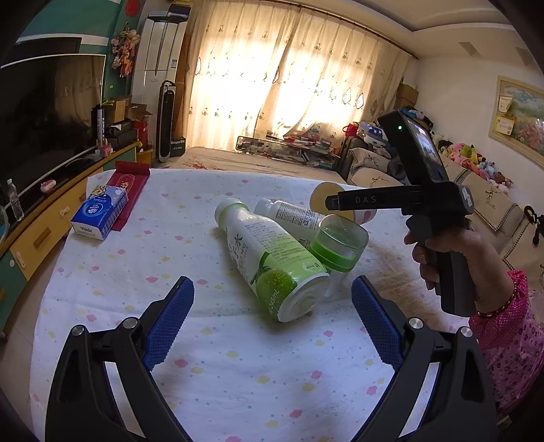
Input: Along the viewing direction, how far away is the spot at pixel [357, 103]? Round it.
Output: About 2.35 metres.
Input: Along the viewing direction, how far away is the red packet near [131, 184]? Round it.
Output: About 0.26 metres.
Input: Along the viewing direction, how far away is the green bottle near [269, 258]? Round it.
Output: About 0.16 metres.
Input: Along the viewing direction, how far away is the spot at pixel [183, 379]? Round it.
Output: About 0.11 metres.
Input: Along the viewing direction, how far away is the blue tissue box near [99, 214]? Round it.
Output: About 0.18 metres.
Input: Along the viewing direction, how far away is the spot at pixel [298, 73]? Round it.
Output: About 2.14 metres.
